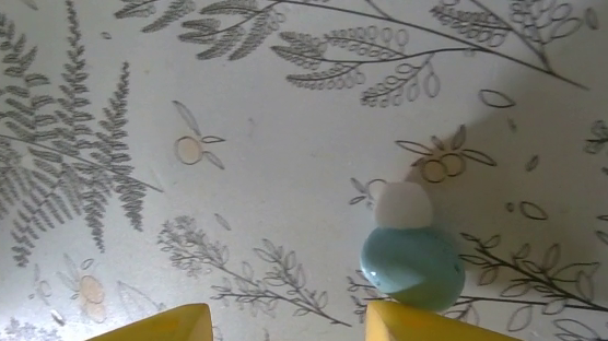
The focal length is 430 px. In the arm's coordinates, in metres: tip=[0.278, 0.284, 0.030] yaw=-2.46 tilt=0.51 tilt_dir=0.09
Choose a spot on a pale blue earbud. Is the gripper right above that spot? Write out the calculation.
Pale blue earbud: at (410, 260)
Spot straight below the gripper: (317, 291)
Offset right in the picture: about 0.023 m
Offset up in the picture: about 0.015 m
Picture right, in the arm's axes = (cos(yaw), sin(yaw)) = (cos(-2.46), sin(-2.46)) = (-0.777, -0.630)
Picture up, in the arm's axes = (-sin(yaw), cos(yaw)) = (0.630, -0.777)
Move = offset right * picture right + offset up * picture up = 0.023 * (-0.777, -0.630) + 0.015 * (0.630, -0.777) = (-0.008, -0.026) m
New position = tip + move = (0.278, 0.284) + (-0.008, -0.026) = (0.270, 0.258) m
Length of the move = sqrt((-0.008)^2 + (-0.026)^2) = 0.027 m
Lined up (within 0.02 m)? 0.027 >= 0.02, so no
